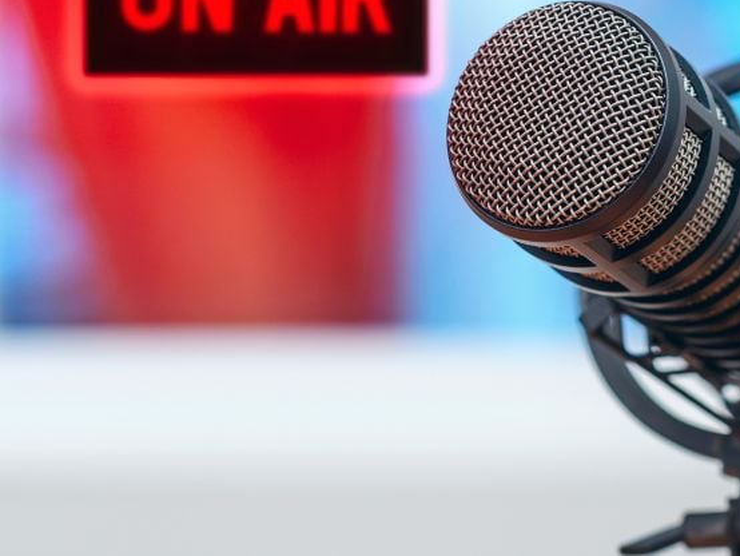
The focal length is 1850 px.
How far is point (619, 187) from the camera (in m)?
0.450
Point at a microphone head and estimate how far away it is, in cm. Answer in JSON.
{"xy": [556, 114], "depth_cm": 45.5}
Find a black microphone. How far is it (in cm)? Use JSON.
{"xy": [668, 202], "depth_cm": 47.0}
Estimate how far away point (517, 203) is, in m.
0.458
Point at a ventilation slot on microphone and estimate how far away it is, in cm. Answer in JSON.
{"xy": [661, 195], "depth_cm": 46.6}
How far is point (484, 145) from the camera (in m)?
0.464
